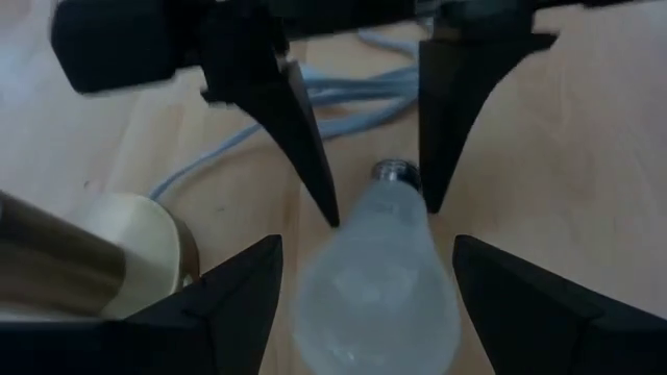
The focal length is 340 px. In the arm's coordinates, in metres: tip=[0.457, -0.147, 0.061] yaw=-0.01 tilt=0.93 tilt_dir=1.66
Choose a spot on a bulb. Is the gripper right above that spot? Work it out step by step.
Bulb: at (378, 324)
Where the gripper would land: (369, 264)
Offset right in the image ≈ 0.001 m
Offset up in the image ≈ -0.020 m
Image right, in the arm's axes = (cos(yaw), sin(yaw)) = (cos(-0.01), sin(-0.01)) = (1.000, -0.010)
Image up, in the arm's axes = (-sin(yaw), cos(yaw)) = (0.010, 1.000)
Move = offset right × image right + offset up × image up = 0.001 × (1.000, -0.010) + (-0.020) × (0.010, 1.000) = (0.001, -0.020) m
New position = tip + move = (0.457, -0.147) + (0.001, -0.020) = (0.458, -0.167) m
Distance to move = √(0.001² + (-0.020)²) = 0.02002 m
Lined up (within 0.02 m)? 0.02002 ≥ 0.02, so no
